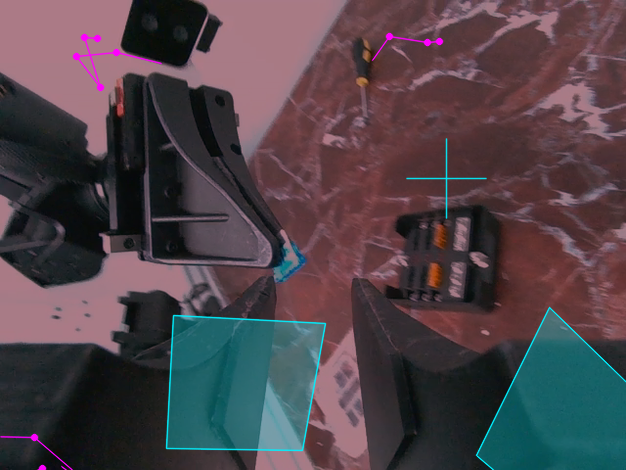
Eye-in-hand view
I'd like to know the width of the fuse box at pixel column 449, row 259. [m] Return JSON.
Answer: {"value_m": 0.080}
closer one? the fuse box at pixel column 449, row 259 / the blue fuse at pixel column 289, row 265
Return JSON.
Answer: {"value": "blue fuse"}
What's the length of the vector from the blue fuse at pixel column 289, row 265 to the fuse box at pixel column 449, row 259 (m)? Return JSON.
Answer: {"value_m": 0.192}
